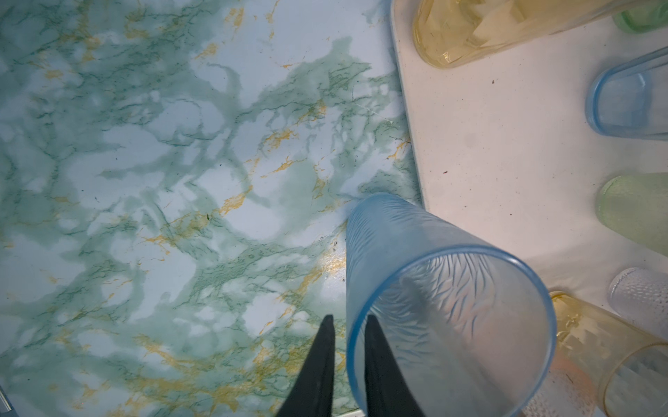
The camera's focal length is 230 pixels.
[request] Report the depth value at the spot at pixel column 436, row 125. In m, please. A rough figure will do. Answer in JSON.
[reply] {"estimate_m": 0.21}
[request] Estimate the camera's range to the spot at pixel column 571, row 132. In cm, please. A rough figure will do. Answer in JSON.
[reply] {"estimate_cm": 22}
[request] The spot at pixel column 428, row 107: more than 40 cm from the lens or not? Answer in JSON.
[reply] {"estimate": false}
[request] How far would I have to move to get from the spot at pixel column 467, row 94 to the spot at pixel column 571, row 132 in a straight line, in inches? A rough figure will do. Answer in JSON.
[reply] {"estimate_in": 4}
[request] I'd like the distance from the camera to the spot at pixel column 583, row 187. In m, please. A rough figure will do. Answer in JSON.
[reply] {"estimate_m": 0.23}
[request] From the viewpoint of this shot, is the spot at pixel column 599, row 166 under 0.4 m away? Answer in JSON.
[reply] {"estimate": true}
